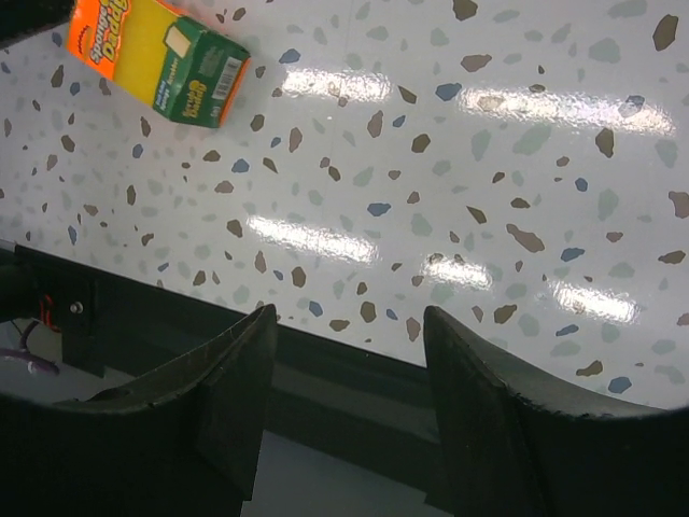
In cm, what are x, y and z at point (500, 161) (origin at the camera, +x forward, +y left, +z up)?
(31.0, -10.8, 7.6)

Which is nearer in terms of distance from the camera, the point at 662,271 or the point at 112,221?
the point at 662,271

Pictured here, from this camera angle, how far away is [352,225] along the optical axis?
0.358 metres

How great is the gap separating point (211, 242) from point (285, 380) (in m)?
0.151

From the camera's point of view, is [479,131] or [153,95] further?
[153,95]

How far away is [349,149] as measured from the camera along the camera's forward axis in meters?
0.346

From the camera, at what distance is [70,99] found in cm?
43.7

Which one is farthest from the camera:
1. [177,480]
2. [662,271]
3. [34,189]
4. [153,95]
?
[34,189]

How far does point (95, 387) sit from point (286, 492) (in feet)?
0.863

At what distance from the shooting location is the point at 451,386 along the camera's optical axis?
0.107m

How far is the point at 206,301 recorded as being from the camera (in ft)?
1.393

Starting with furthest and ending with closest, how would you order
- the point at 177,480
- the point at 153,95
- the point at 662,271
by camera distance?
the point at 153,95
the point at 662,271
the point at 177,480

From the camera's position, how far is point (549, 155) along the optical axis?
29.8cm

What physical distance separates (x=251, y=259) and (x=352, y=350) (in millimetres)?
127

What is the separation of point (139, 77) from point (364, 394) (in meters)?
0.325

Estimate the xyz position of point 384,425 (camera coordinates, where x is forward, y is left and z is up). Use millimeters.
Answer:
(378, -28, -144)

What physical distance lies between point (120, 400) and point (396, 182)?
294mm

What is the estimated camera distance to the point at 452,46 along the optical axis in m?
0.306

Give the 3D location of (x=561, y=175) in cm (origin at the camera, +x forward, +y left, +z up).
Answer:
(29.8, -14.7, 6.4)

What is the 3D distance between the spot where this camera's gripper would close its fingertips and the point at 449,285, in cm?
20.5

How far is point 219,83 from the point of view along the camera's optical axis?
352 mm

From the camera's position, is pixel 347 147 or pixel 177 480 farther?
pixel 347 147

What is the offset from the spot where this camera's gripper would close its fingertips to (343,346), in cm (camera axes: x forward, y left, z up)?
(23.1, 0.7, -5.5)

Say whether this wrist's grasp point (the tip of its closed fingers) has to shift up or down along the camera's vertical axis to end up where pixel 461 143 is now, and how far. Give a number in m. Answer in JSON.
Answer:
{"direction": "up", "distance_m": 0.109}

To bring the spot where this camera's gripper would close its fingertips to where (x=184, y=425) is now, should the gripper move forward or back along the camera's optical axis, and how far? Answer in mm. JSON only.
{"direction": "back", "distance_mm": 81}

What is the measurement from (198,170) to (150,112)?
0.253ft

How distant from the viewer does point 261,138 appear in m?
0.371
